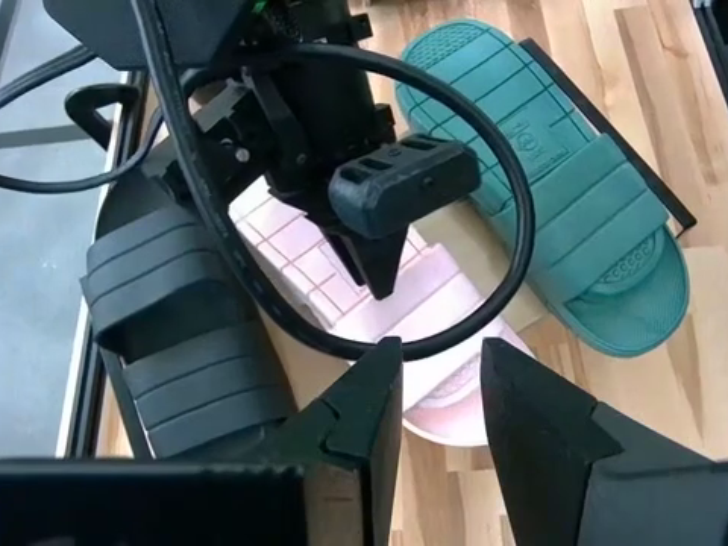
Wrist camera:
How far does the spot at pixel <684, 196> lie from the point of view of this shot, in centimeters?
The z-distance from the camera to the spot at pixel <684, 196> is 50.9 cm.
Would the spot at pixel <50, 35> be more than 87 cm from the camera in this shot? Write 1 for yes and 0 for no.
1
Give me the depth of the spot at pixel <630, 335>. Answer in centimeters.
The spot at pixel <630, 335> appears at a camera distance of 31.2 cm.
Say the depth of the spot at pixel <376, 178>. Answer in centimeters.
From the lens, the spot at pixel <376, 178> is about 18.6 cm away.
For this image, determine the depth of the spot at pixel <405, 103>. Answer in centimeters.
The spot at pixel <405, 103> sits 36.8 cm from the camera.
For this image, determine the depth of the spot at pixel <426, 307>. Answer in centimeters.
Along the camera's viewing axis, the spot at pixel <426, 307> is 30.8 cm out.
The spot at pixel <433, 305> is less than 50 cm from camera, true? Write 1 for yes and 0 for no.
1
